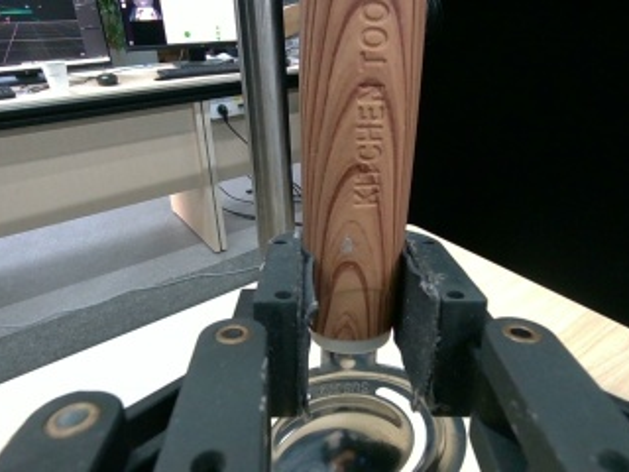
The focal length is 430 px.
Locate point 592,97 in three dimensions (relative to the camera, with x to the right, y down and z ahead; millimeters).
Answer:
(590, -294, 895)

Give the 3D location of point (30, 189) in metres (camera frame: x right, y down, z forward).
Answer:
(-0.960, -0.156, 1.438)

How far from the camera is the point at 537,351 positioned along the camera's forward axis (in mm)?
66

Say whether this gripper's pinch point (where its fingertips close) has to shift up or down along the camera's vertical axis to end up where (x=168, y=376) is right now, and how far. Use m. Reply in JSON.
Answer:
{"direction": "down", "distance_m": 0.142}

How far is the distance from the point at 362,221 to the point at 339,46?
3.4cm

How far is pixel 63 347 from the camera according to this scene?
1.454 meters

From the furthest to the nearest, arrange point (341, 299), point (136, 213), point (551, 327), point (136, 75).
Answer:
point (136, 213) > point (136, 75) > point (551, 327) > point (341, 299)

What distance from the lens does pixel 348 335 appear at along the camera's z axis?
9.5 centimetres

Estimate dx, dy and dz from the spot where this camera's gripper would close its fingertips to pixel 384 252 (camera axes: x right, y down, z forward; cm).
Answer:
(0.5, -0.4, -2.2)

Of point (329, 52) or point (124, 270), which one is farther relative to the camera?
point (124, 270)

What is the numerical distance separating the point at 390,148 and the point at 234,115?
1.721 meters

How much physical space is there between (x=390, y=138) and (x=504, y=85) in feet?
3.604

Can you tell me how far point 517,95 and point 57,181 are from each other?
145.7cm

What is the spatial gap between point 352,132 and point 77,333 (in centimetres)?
170.2

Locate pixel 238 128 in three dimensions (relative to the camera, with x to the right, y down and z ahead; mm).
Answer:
(-309, -438, 1748)

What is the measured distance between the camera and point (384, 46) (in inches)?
3.12

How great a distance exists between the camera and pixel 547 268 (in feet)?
3.537

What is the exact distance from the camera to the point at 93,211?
62.17 inches

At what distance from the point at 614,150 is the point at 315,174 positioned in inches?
40.82

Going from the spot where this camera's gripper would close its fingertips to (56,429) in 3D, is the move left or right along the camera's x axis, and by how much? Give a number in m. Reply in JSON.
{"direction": "left", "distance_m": 0.043}

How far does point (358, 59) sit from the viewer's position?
8.0 cm

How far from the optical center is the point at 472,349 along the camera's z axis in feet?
0.253

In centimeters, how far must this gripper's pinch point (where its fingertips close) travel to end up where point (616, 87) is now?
100.7

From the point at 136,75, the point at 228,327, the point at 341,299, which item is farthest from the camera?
the point at 136,75

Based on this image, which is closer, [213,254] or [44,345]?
[44,345]

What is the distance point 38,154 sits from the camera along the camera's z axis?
141.0 cm
